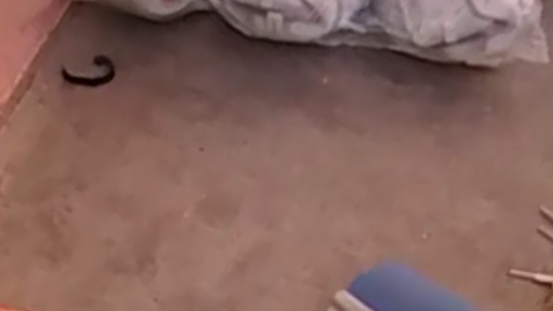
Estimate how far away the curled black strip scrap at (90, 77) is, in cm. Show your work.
Edge pixels: (64, 81), (114, 63)
True span: about 5.7 cm
Span in pixels = sqrt((114 - 64)^2 + (81 - 63)^2) = 53 px
Focal length: about 930 px
Depth = focal length * true span / span in pixels = 930 * 5.7 / 53 = 100.0 cm
